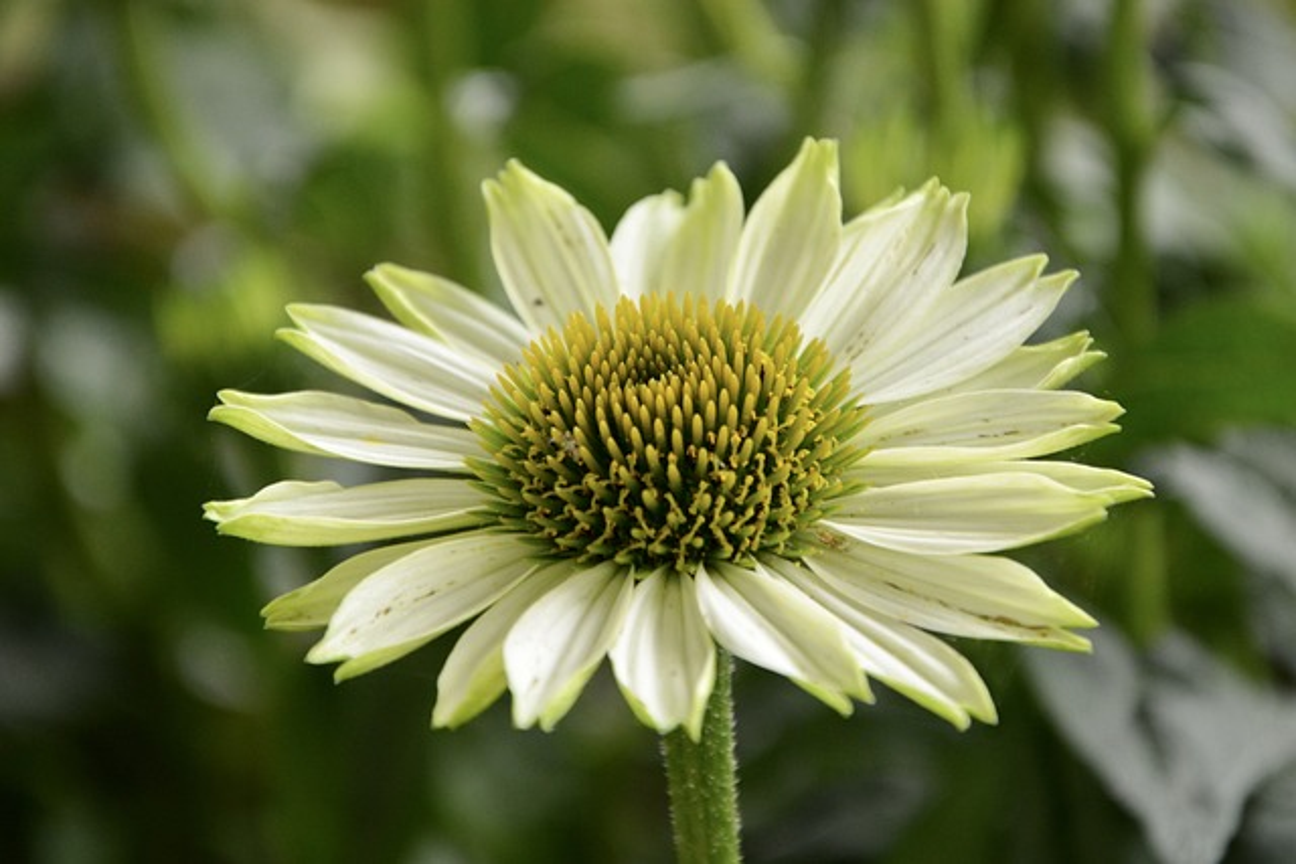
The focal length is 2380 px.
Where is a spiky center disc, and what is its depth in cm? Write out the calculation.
Location: (667, 434)
Opposite edges: (484, 446), (861, 421)
Span in pixels = √((861 − 484)² + (446 − 421)²) = 378 px
True span ≈ 3.7 cm
Distance = focal length × true span ÷ span in pixels = 2380 × 3.7 ÷ 378 = 23.3 cm
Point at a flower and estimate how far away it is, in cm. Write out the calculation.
Location: (693, 456)
Opposite edges: (207, 512), (1114, 415)
Span in pixels = √((1114 − 207)² + (512 − 415)²) = 912 px
True span ≈ 8.8 cm
Distance = focal length × true span ÷ span in pixels = 2380 × 8.8 ÷ 912 = 23.0 cm
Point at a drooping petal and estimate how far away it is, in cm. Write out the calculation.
Location: (1041, 468)
Opposite edges: (847, 472), (1151, 484)
Span in pixels = √((1151 − 847)² + (484 − 472)²) = 304 px
True span ≈ 2.7 cm
Distance = focal length × true span ÷ span in pixels = 2380 × 2.7 ÷ 304 = 21.1 cm
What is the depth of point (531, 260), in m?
0.247
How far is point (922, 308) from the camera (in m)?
0.231
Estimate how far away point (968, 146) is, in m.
0.333
